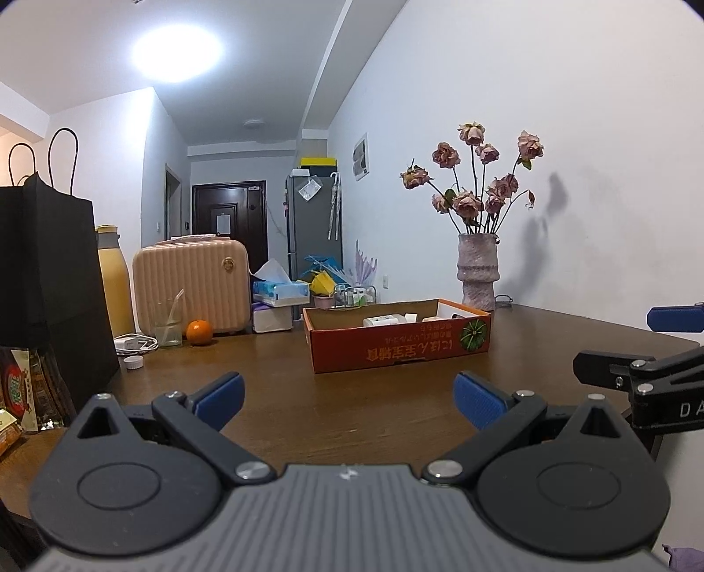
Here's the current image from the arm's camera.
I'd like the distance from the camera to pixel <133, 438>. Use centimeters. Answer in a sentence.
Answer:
Pixel <133, 438> is at a depth of 6.1 centimeters.
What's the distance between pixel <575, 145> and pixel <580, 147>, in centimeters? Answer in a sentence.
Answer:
Measured point to point, pixel <575, 145> and pixel <580, 147> are 1.9 centimeters apart.
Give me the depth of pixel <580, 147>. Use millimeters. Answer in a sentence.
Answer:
The z-distance from the camera to pixel <580, 147> is 697 millimeters.
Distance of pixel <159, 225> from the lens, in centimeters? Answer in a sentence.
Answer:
Relative to the camera, pixel <159, 225> sits at a depth of 303.8 centimeters.
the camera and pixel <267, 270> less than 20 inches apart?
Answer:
No.
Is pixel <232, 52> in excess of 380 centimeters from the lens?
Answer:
No.
